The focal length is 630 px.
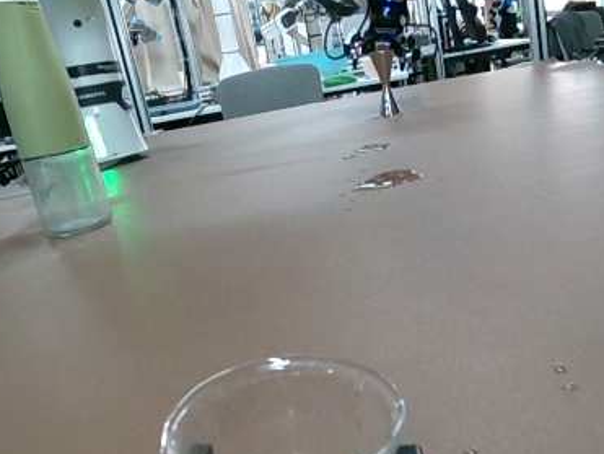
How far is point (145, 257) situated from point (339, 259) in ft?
0.61

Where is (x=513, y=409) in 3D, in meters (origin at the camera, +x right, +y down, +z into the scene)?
(0.076, 0.065, 0.220)

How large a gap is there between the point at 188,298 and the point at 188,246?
0.438 feet

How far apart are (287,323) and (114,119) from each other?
3.181ft

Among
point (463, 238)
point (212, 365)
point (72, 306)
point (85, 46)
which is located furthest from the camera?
point (85, 46)

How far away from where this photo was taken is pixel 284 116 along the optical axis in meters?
1.61

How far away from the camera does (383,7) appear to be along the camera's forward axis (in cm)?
111.0

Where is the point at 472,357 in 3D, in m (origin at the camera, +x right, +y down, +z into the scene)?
(0.072, 0.055, 0.260)

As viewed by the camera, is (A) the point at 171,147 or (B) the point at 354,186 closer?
(B) the point at 354,186

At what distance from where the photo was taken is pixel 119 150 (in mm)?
1213

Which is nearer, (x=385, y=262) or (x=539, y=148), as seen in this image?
(x=385, y=262)

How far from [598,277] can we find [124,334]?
0.26 m

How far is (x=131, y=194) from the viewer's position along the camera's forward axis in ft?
2.81

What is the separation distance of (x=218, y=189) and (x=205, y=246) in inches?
9.89

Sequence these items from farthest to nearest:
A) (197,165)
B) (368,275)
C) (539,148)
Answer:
(197,165) → (539,148) → (368,275)

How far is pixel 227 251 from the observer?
0.50 meters

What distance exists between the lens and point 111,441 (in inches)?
10.12

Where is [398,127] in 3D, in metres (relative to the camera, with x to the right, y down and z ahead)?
(0.152, -0.156, 0.992)

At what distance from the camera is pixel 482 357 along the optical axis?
259 millimetres

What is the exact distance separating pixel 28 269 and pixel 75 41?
2.346 ft

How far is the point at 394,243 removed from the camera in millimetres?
434

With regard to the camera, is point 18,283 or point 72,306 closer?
point 72,306

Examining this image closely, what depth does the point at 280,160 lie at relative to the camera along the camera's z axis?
35.02 inches
